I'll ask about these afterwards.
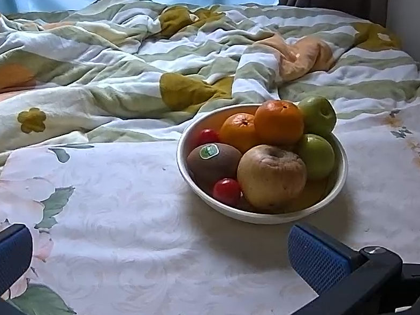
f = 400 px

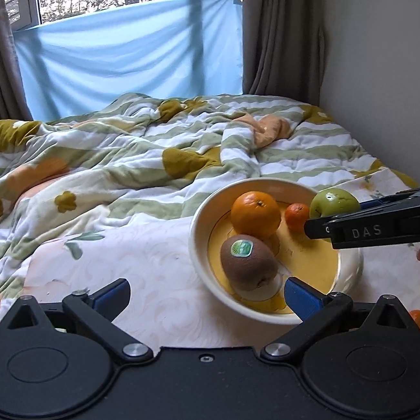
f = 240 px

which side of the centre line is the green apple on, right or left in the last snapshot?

right

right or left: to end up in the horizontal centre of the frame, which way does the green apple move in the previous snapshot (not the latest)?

left

